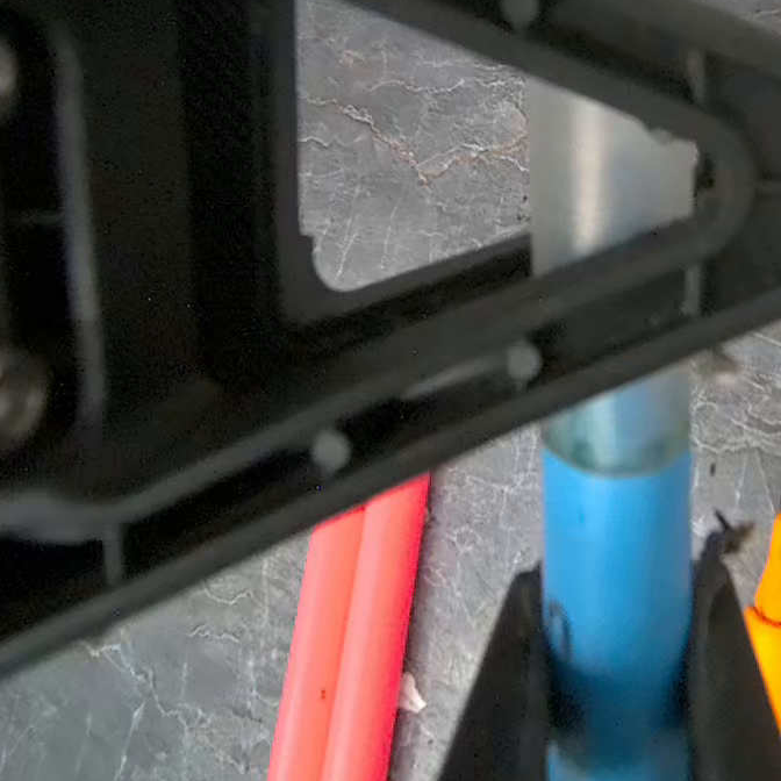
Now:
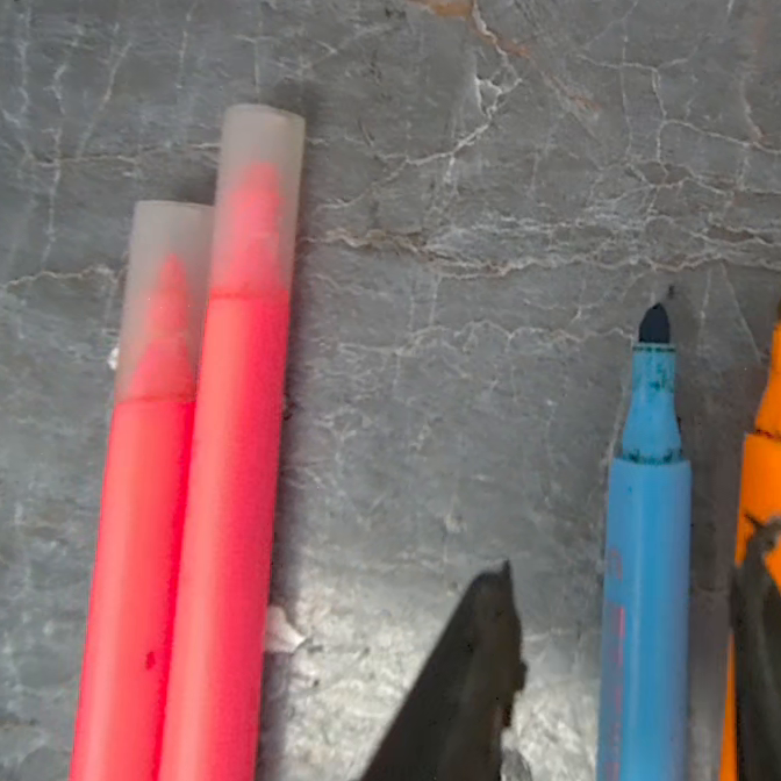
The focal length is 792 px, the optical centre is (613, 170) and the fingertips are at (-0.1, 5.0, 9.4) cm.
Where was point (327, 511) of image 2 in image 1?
[448, 607]
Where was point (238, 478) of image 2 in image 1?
[386, 573]
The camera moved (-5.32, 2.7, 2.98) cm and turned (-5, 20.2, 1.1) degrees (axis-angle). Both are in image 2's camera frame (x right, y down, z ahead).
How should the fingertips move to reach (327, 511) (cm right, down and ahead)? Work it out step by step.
Match in image 1: (448, 607)
Lens distortion: small
Without the rotation = (448, 607) rotated by (5, -20.2, -1.1) degrees = (145, 582)
Disparity in x = 145 − 327 = -182 px
Pixels from centre = 145 − 613 = -468 px
Depth = (focal length × move right − pixels from centre × move ahead) / disparity = (792 × (-5.32) − (-468) × 2.98) / (-182) = (-4213.44 − (-1394.64)) / (-182) = -2818.8 / (-182) = 15.5 cm
Right of the camera ≈ -5.6 cm
Down from the camera ≈ 6.3 cm
From the fingertips = (right, down, depth) − fingertips = (-5.6, 6.3, 15.5) − (-0.1, 5.0, 9.4) = (-5.5, 1.3, 6.1) cm
Is that point where the fingertips would close? no
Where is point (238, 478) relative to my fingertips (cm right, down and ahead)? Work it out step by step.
Match in image 1: (386, 573)
Lens distortion: small
Without the rotation = (386, 573) rotated by (5, -20.2, -1.1) degrees = (62, 561)
Disparity in x = 62 − 238 = -176 px
Pixels from centre = 62 − 613 = -551 px
Depth = (focal length × move right − pixels from centre × move ahead) / disparity = (792 × (-5.32) − (-551) × 2.98) / (-176) = (-4213.44 − (-1641.98)) / (-176) = -2571.46 / (-176) = 14.6 cm
Right of the camera ≈ -7.0 cm
Down from the camera ≈ 5.4 cm
From the fingertips = (right, down, depth) − fingertips = (-7.0, 5.4, 14.6) − (-0.1, 5.0, 9.4) = (-6.9, 0.4, 5.2) cm
Is that point where the fingertips would close? no
